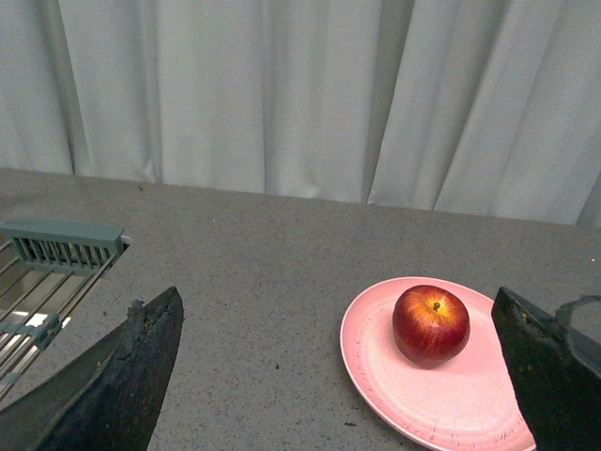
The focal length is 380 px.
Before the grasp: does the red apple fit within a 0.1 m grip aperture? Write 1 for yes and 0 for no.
1
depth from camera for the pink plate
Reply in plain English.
The z-distance from the camera to the pink plate is 0.38 m.
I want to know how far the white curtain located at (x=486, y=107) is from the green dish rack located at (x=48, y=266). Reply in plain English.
The segment joining the white curtain located at (x=486, y=107) and the green dish rack located at (x=48, y=266) has a length of 0.76 m.
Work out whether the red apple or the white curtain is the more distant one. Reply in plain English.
Of the red apple and the white curtain, the camera is farther from the white curtain.
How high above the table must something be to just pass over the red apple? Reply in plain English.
The top of the red apple is 0.08 m above the table.
